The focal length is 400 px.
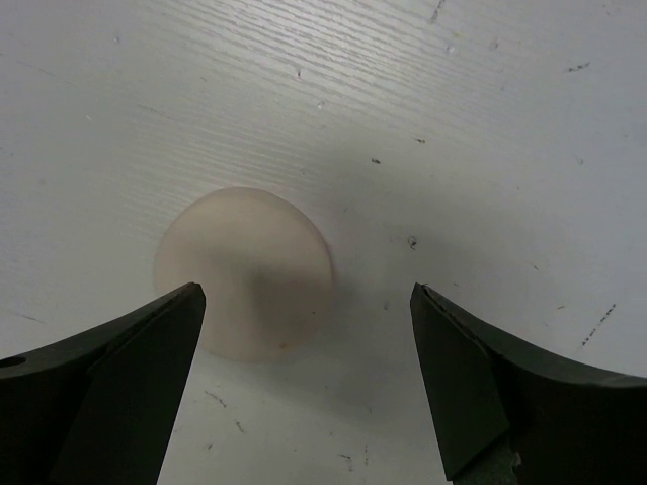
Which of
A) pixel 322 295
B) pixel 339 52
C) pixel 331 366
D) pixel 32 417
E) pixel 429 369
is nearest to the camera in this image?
pixel 32 417

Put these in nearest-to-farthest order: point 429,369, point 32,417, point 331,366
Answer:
point 32,417 < point 429,369 < point 331,366

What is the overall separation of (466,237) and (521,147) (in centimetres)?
4.7

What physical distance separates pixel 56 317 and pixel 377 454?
201 millimetres

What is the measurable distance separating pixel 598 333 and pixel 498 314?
54mm

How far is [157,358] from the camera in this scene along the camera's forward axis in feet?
0.363

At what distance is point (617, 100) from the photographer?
0.171m

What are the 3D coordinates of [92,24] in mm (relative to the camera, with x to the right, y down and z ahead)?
(-102, -96, 174)

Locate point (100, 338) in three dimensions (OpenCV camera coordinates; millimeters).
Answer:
(-52, 22, 91)

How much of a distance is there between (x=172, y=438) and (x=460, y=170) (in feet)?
0.742

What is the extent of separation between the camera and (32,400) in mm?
63

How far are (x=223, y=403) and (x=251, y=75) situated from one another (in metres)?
0.179

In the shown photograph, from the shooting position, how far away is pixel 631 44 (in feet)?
0.541

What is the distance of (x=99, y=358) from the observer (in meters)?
0.082

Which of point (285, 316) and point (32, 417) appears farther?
point (285, 316)

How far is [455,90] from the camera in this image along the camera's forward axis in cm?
17.4

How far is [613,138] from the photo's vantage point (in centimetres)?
17.6

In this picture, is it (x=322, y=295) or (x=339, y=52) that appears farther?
(x=322, y=295)

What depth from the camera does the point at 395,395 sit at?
221 millimetres

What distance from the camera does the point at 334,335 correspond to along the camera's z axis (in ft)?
0.695

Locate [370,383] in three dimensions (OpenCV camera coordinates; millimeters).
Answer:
(26, 78, 220)

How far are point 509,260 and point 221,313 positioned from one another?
14.5cm

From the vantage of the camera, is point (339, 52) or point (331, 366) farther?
point (331, 366)
